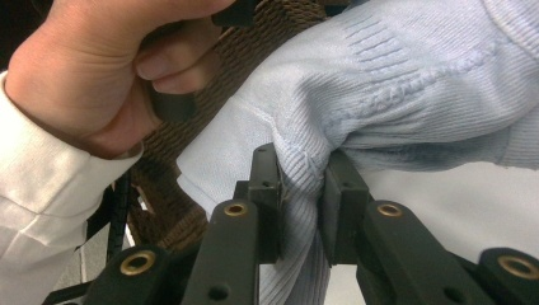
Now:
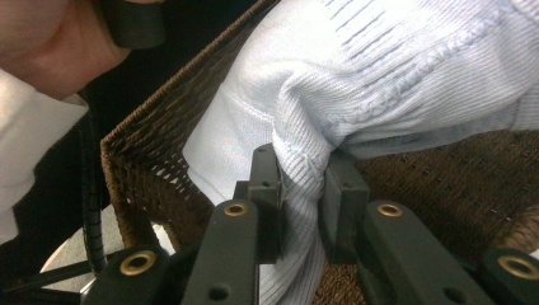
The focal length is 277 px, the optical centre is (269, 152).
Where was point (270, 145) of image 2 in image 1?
moved
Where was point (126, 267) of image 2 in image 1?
on the gripper
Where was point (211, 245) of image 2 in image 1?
on the gripper
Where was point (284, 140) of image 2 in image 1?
moved
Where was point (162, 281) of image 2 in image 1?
on the gripper
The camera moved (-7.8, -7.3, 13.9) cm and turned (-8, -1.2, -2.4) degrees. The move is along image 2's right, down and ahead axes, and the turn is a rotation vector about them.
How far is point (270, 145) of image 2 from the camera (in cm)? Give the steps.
Match in image 1: it moved, so can't triangulate
Depth by eye ~ 10.3 cm
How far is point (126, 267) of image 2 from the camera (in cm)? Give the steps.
Match in image 1: it moves with the camera, so can't triangulate
Depth by eye ~ 5.6 cm
